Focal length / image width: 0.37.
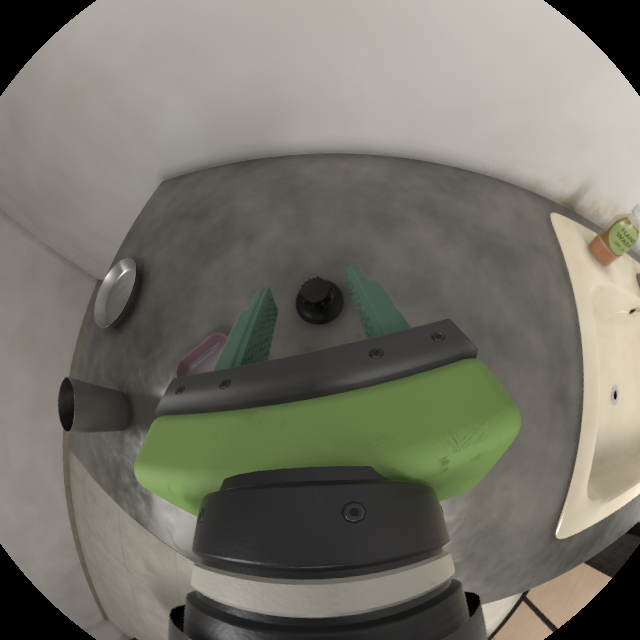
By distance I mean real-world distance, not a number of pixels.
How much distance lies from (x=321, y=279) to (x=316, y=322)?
0.146 feet

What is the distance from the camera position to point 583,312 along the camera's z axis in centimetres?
18.3

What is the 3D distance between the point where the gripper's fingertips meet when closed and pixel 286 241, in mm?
137

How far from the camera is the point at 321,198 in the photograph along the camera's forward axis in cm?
31.0

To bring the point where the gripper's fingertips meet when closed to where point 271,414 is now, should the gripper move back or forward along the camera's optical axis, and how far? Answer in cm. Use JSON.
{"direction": "back", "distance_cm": 12.7}

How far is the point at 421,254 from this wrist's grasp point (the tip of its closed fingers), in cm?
15.8

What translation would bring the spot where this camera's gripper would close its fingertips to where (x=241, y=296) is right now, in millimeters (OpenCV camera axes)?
(-87, -5, 89)

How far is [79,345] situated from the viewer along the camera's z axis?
1.33 metres

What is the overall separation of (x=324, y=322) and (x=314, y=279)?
0.149 feet

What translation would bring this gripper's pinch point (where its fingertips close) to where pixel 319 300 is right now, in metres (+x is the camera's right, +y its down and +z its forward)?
(0.007, 0.005, 0.038)

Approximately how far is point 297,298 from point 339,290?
46 millimetres

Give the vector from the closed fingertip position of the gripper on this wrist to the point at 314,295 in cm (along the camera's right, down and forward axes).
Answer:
(0.2, 0.0, 4.1)

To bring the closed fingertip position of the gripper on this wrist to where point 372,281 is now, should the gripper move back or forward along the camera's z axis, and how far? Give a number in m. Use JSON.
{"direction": "back", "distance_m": 0.044}

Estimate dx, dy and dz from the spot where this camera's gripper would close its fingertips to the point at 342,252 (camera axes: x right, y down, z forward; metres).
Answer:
(0.035, -0.057, 0.088)

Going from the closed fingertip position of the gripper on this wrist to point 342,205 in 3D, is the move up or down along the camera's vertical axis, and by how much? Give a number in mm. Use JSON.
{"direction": "up", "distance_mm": 136}

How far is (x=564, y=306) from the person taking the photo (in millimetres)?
200

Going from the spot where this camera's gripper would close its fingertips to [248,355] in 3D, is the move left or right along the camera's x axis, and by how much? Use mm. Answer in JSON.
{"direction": "left", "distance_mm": 27}

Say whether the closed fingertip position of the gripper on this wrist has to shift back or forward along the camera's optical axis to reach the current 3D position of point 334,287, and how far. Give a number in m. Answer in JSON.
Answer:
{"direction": "forward", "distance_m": 0.065}

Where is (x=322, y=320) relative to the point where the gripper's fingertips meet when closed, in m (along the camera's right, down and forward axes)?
(0.010, 0.024, 0.057)

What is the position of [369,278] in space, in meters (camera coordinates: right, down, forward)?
(0.055, -0.046, 0.256)
